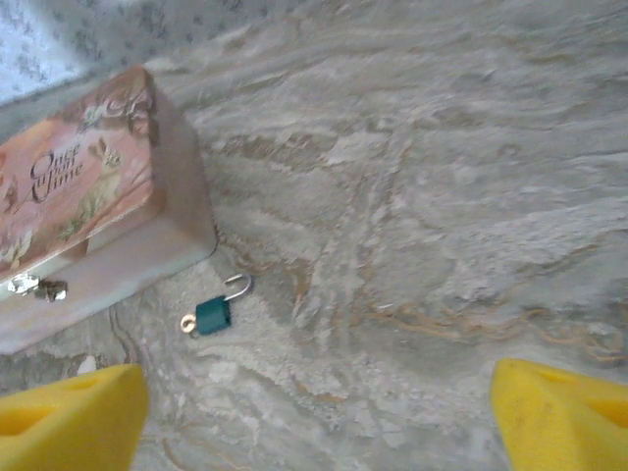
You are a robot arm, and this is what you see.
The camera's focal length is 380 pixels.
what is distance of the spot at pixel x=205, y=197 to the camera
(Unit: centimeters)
35.3
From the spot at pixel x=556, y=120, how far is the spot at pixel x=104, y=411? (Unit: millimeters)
316
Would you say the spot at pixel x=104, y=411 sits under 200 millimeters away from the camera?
yes
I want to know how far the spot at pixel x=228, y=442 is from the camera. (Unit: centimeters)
25.1
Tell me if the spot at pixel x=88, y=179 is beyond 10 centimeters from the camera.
yes
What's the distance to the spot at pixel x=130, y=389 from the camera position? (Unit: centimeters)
8.8
